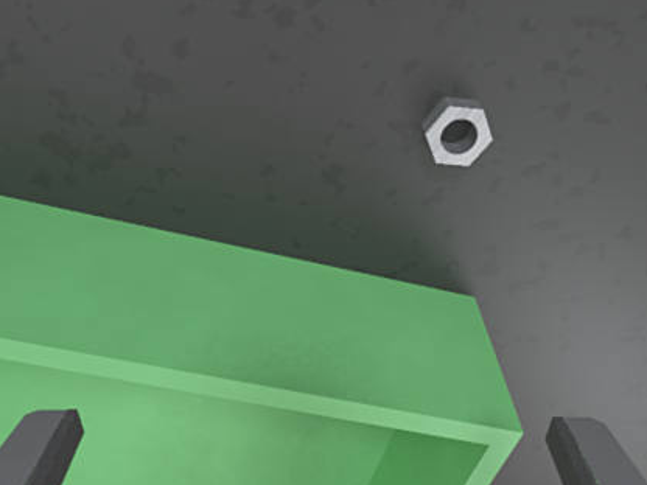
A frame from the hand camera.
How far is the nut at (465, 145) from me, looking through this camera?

16.8 cm

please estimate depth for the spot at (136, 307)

15.3 cm

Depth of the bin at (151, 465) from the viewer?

24.2 cm

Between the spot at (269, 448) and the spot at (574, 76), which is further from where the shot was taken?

the spot at (269, 448)

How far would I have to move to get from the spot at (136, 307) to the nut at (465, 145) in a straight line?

10.1 cm

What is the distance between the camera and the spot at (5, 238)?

16.3 cm

